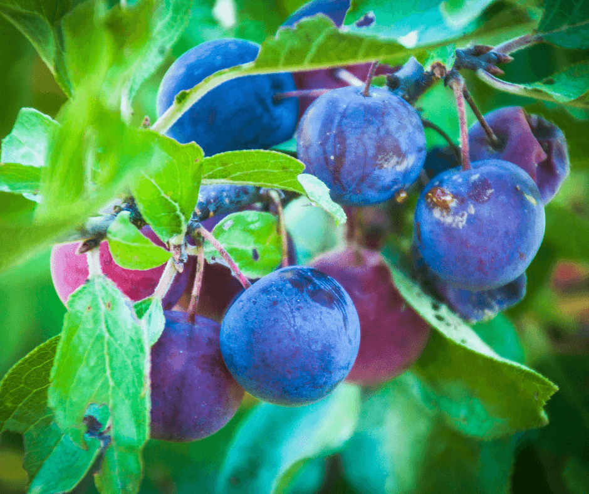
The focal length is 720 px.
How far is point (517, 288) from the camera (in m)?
0.158
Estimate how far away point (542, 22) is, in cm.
13.2
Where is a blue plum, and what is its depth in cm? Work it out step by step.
Position in the image: (229, 100)
Opposite edges: (163, 76), (295, 125)
Apparent span = sqrt((295 - 163)^2 + (125 - 76)^2) = 141 px
Physical span ≈ 2.8 cm
Distance from the camera = focal length * physical span / apparent span = 720 * 2.8 / 141 = 14.3 cm
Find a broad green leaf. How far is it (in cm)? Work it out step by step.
Position in the image: (472, 375)
Opposite edges: (391, 270), (531, 428)
Apparent span = sqrt((531 - 391)^2 + (428 - 270)^2) = 211 px
Physical span ≈ 4.7 cm
Distance from the camera = focal length * physical span / apparent span = 720 * 4.7 / 211 = 16.0 cm
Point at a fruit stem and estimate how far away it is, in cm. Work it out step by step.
Position in the image: (462, 116)
Opposite edges: (455, 72), (467, 168)
Apparent span = sqrt((467 - 455)^2 + (168 - 72)^2) = 97 px
Physical span ≈ 1.8 cm
Distance from the camera = focal length * physical span / apparent span = 720 * 1.8 / 97 = 13.4 cm
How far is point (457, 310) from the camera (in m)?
0.163
